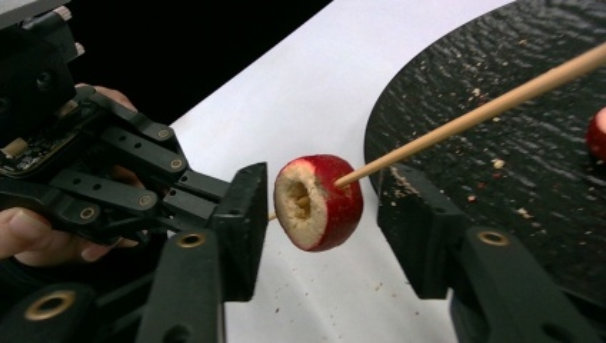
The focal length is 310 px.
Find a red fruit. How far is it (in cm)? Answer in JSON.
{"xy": [319, 207], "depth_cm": 8.6}
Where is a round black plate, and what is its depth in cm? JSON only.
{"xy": [538, 197], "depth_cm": 13.4}
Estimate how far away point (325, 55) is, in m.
0.375
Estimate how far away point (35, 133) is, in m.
0.143
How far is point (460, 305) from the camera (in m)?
0.064
